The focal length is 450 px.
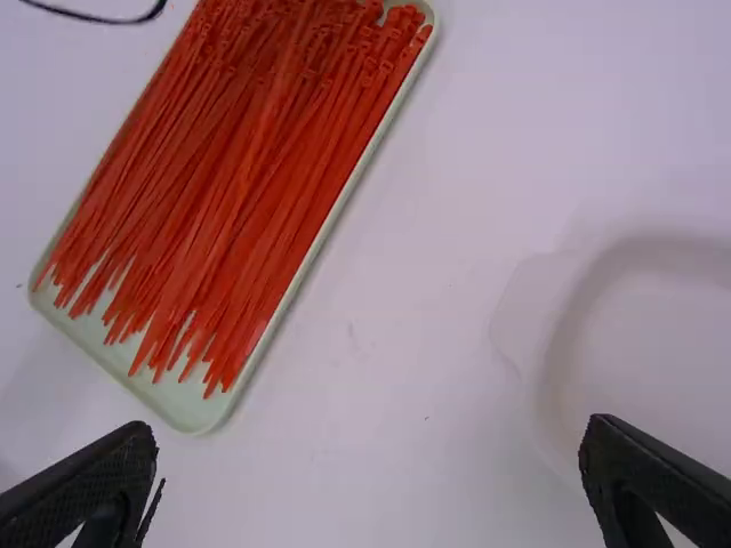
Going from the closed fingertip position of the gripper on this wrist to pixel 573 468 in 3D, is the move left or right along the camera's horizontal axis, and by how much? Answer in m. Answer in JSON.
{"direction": "right", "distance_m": 0.094}

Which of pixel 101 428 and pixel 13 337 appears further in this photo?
pixel 13 337

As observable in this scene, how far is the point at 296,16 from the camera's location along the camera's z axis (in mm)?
392

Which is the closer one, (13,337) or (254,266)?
(254,266)

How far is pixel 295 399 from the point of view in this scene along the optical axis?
0.303 m

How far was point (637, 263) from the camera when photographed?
0.797ft

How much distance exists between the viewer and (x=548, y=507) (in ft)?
0.774

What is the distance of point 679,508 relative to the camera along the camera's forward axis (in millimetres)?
67

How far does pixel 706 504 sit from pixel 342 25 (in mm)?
392

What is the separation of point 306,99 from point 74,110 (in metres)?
0.298

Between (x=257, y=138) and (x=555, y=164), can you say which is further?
(x=257, y=138)

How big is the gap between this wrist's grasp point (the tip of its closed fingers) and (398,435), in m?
0.189

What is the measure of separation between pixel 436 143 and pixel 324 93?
10.2 centimetres

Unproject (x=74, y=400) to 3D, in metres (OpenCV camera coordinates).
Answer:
(-0.243, 0.101, 0.369)

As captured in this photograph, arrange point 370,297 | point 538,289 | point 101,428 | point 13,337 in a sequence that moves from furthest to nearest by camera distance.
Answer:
point 13,337 > point 101,428 > point 370,297 > point 538,289

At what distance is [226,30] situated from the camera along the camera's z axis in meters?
0.417

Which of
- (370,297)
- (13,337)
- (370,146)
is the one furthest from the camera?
(13,337)

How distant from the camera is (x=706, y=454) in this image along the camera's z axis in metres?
0.217

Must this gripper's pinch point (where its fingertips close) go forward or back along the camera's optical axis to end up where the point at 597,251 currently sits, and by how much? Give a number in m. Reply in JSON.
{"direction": "forward", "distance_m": 0.129}

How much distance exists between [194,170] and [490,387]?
29.8cm

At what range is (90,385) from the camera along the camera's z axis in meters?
0.368

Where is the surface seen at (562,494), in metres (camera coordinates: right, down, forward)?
(0.104, 0.114, 0.235)

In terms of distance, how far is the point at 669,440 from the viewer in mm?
224

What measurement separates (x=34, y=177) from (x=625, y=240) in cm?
55.0

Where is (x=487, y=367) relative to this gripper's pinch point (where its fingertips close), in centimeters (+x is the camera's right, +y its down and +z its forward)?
(7.1, 1.7, 17.2)

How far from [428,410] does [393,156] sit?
180mm

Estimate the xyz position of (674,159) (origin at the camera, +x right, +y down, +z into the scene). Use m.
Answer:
(0.182, -0.071, 0.263)
